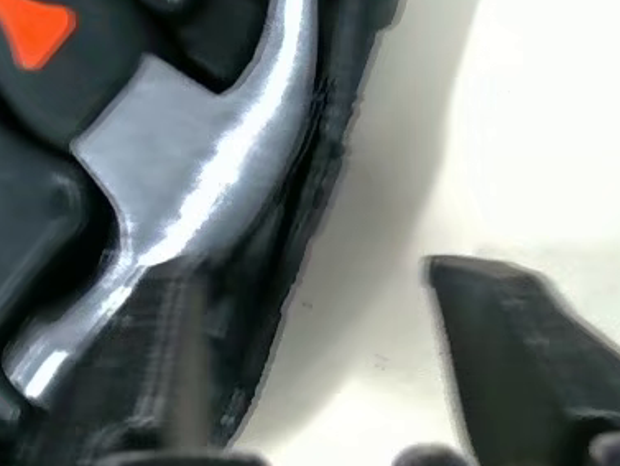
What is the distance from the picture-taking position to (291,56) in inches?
4.54

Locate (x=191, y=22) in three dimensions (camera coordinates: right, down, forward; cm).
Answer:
(-2.2, -3.9, 11.9)

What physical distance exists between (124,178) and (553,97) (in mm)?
79

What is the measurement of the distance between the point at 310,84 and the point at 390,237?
0.03m

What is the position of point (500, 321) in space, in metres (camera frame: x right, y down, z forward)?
(0.025, 0.012, 0.087)

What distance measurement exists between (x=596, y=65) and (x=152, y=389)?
0.10m

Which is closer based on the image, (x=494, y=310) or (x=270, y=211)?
(x=494, y=310)

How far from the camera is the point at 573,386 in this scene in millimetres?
70

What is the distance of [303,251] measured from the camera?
11.9 centimetres

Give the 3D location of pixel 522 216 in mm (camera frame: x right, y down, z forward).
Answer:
(39, -3, 121)

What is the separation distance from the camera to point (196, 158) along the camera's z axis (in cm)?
11.3

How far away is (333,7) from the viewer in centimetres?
12.0

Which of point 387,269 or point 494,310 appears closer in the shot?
point 494,310

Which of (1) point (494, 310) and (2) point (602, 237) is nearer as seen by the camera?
(1) point (494, 310)

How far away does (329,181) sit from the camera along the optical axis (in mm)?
120

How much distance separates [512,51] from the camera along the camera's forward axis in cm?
12.4

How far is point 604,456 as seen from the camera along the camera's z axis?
0.206 feet

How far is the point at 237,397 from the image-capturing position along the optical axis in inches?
4.65

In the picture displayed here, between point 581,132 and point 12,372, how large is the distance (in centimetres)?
11.3

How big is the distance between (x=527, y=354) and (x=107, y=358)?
4.8cm

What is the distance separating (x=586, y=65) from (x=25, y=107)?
4.02 inches
